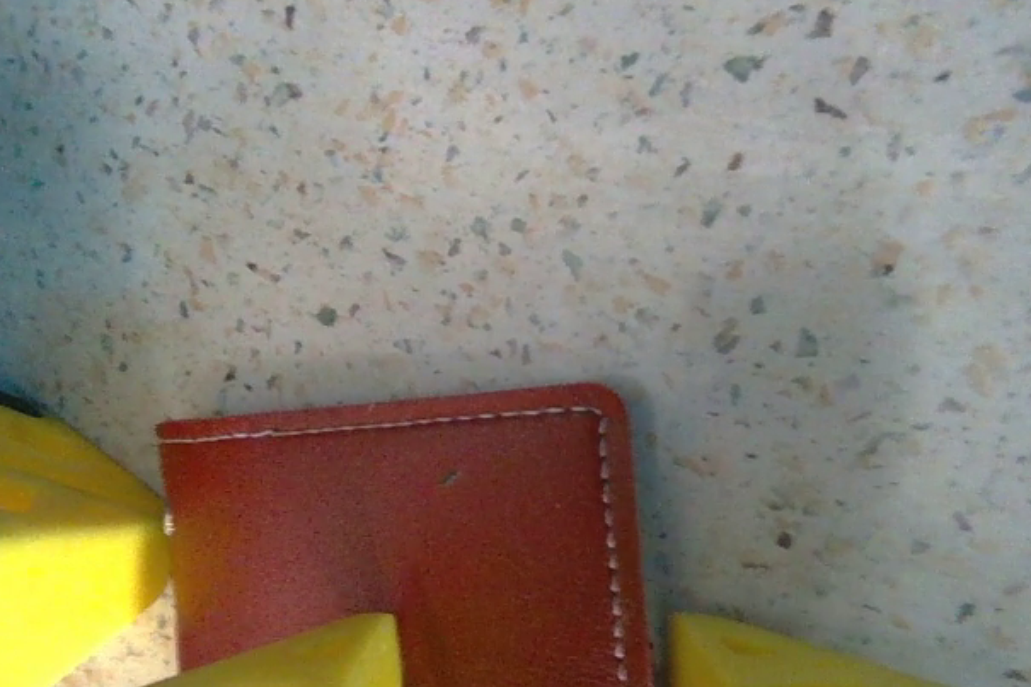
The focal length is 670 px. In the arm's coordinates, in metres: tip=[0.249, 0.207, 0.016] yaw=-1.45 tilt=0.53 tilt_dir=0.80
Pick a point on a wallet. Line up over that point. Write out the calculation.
Wallet: at (471, 517)
Going straight down, the gripper lands at: (530, 645)
Gap right in the image: about -0.007 m
Gap up in the image: about 0.018 m
Image right, in the arm's axes = (cos(yaw), sin(yaw)) = (cos(-1.45), sin(-1.45)) = (0.121, -0.993)
Image up, in the arm's axes = (-sin(yaw), cos(yaw)) = (0.993, 0.121)
Move = gap right * image right + gap up * image up = -0.007 * (0.121, -0.993) + 0.018 * (0.993, 0.121) = (0.017, 0.009) m
Goal = tip + move = (0.249, 0.207) + (0.017, 0.009) = (0.266, 0.216) m
Length of the move = sqrt(0.017^2 + 0.009^2) = 0.019 m
Lined up to begin with (within 0.02 m)? 0.019 < 0.02, so yes
